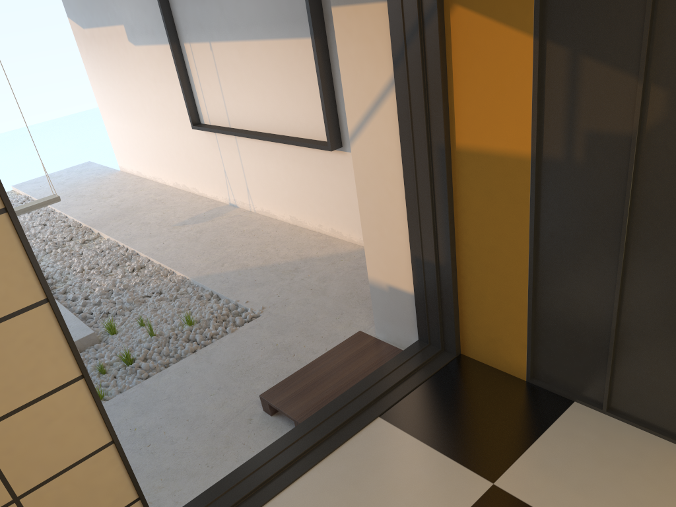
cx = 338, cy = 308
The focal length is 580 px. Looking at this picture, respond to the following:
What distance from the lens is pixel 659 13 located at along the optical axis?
164 centimetres

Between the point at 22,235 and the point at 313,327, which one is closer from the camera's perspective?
the point at 22,235

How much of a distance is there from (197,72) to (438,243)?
3434mm

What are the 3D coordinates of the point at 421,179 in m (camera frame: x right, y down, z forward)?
(0.36, -0.55, 2.49)

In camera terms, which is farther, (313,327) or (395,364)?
(313,327)

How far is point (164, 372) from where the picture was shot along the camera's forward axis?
3.36m

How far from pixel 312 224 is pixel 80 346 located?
2024mm

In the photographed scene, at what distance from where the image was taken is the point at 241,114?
15.8 ft

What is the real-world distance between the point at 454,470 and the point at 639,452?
690mm

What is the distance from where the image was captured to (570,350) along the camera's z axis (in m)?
2.40

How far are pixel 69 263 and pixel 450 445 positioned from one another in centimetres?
402

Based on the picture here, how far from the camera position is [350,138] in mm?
2782

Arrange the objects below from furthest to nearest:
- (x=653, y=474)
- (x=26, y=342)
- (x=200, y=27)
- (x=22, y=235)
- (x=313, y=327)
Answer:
(x=200, y=27), (x=313, y=327), (x=653, y=474), (x=26, y=342), (x=22, y=235)

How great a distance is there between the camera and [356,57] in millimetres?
2524

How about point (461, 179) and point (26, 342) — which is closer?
point (26, 342)

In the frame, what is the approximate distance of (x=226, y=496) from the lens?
2279 mm

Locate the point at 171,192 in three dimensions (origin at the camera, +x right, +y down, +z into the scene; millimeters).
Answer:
(-1819, -1267, 6359)

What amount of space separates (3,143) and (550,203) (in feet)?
50.9

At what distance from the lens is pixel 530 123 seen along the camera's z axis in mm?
2055

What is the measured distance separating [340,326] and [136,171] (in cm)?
473

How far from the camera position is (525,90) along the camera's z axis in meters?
2.01

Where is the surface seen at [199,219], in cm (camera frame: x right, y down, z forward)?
(-130, -84, 548)

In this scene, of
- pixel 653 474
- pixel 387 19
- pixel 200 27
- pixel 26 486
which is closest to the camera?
pixel 26 486
